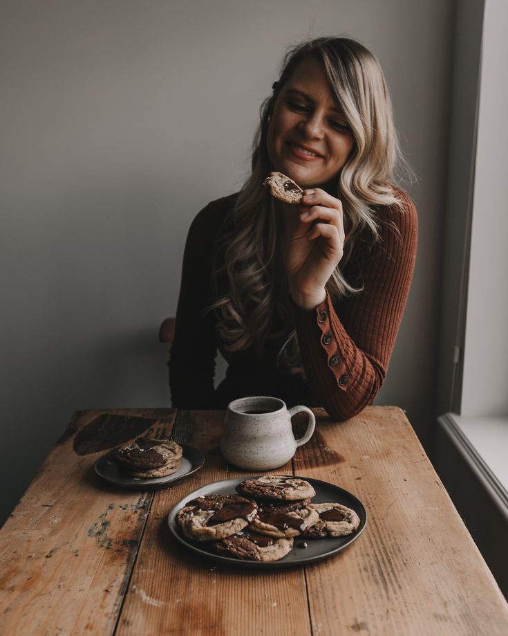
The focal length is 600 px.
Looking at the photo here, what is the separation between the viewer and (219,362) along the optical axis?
1.98 metres

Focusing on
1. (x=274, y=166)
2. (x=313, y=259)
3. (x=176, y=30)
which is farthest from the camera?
(x=176, y=30)

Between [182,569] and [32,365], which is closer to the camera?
[182,569]

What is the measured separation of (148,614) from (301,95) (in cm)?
113

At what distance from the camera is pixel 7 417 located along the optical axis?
200 centimetres

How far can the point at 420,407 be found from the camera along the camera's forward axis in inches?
78.8

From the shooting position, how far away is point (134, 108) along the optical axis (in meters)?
1.82

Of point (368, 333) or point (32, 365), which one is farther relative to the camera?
point (32, 365)

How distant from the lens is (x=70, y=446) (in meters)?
1.15

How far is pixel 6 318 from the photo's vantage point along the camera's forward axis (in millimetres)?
1938

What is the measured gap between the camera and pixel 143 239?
1910mm

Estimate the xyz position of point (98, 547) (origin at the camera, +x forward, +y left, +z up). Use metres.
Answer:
(0.81, 0.21, -0.31)

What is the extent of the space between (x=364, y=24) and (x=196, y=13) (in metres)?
0.49

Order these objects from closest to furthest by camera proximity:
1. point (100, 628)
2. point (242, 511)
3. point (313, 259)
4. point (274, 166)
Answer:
point (100, 628), point (242, 511), point (313, 259), point (274, 166)

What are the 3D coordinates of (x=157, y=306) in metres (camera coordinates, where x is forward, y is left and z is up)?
(1.95, 0.31, 0.04)

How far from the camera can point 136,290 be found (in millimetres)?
1938

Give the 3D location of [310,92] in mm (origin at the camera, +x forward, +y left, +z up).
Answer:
(1381, -129, 514)

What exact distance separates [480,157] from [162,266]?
990 mm

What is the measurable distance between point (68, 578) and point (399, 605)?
40 centimetres

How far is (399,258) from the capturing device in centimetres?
142

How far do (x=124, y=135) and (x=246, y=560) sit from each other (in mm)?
1447

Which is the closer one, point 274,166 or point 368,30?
point 274,166

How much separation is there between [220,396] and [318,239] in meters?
0.60
